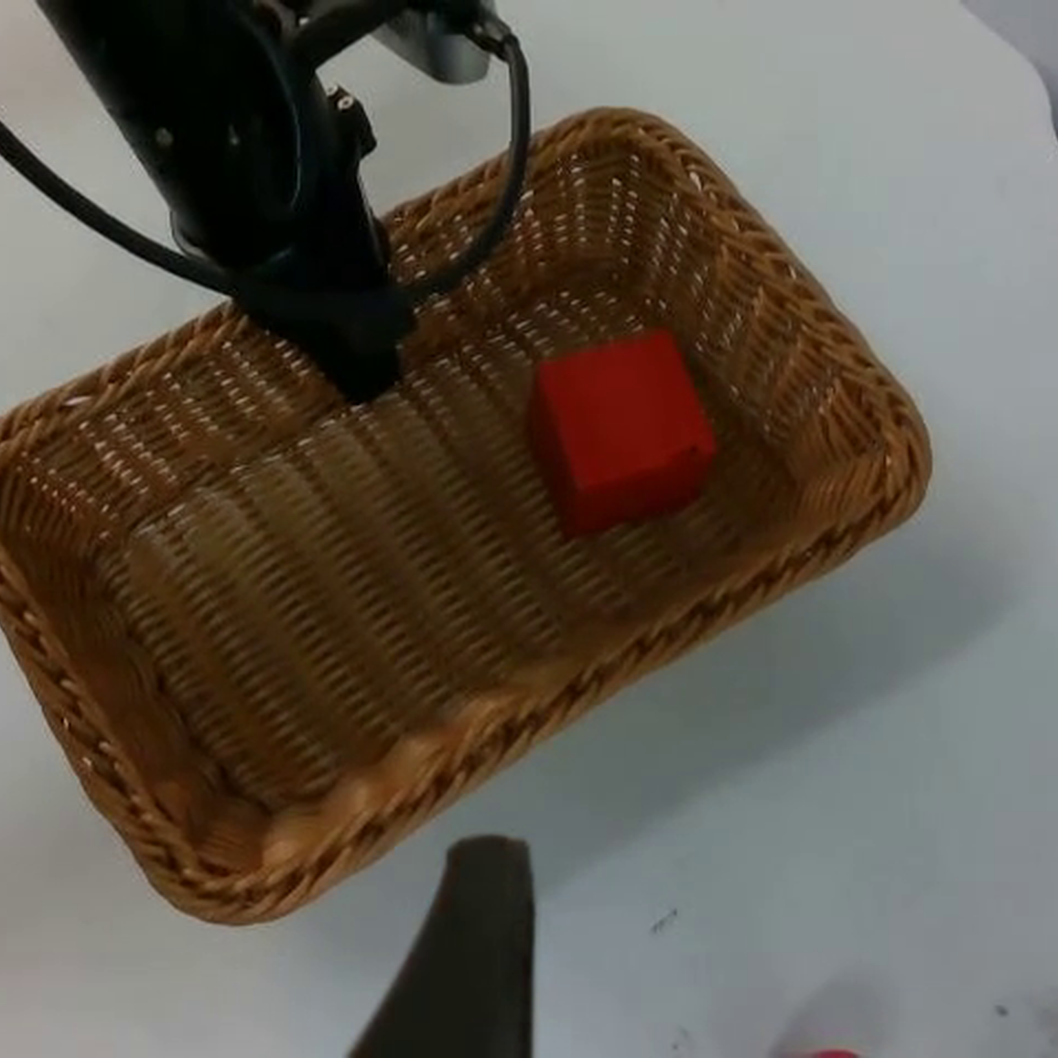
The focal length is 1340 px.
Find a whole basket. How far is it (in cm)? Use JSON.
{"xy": [292, 611], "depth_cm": 49.4}
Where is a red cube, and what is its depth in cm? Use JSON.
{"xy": [620, 428], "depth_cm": 46.2}
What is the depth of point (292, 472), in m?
0.52
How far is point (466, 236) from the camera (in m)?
0.51
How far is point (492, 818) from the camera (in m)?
0.48
